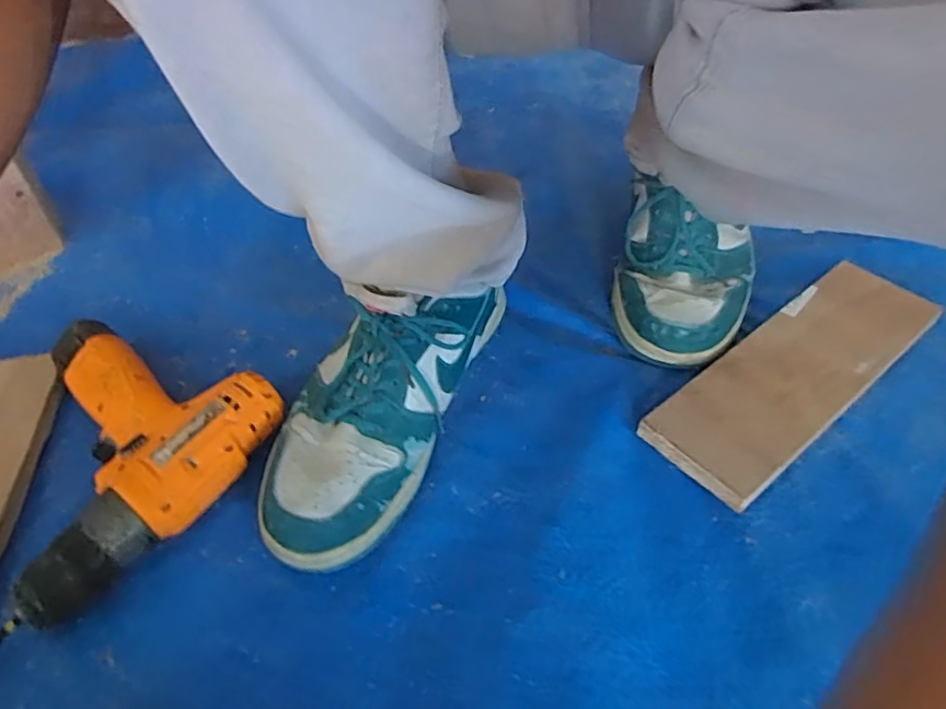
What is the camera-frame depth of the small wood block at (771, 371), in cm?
44.4
